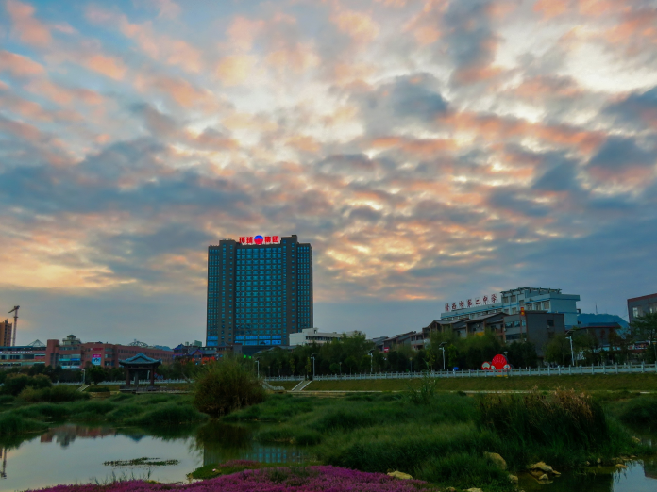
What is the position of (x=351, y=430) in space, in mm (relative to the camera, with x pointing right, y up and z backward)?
(967, -7718, -21946)

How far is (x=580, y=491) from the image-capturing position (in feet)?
37.9

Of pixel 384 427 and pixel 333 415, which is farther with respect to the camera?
pixel 333 415

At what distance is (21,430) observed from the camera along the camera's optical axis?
29691 millimetres

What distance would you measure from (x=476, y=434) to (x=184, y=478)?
8.25 m

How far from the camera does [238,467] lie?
15.3 meters

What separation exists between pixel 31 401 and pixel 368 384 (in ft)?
140

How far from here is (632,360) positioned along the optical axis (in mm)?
73035

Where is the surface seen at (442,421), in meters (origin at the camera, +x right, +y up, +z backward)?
(4.24, -6.58, -19.57)

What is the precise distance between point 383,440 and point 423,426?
296 cm

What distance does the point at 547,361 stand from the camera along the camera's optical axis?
243ft

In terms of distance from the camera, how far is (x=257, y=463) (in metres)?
15.8

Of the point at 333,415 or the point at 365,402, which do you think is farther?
the point at 365,402

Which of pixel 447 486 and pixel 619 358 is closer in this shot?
pixel 447 486

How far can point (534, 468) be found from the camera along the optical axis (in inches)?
535

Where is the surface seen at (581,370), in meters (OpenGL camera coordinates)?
(24.73, -12.28, -51.16)

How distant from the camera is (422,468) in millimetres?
12967

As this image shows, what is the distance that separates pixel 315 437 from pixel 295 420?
6547 millimetres

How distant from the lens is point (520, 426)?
50.7 feet

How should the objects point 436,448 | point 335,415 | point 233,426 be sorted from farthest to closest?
point 233,426 → point 335,415 → point 436,448

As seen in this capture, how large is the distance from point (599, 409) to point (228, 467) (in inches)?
455

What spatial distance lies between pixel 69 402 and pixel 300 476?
1711 inches

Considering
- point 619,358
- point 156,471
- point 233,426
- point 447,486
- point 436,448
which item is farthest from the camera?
point 619,358
